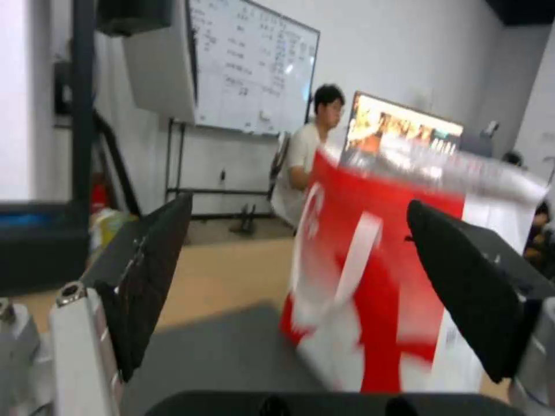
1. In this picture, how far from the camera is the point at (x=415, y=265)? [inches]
Roughly 12.9in
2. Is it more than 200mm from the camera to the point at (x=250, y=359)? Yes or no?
Yes
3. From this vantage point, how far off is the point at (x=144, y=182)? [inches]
Roughly 109.3in
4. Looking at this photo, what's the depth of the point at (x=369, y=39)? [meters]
Roughly 3.734m
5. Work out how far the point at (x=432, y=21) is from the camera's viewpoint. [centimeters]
Roughly 426.5cm
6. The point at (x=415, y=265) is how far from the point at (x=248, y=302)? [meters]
Roughly 0.387m
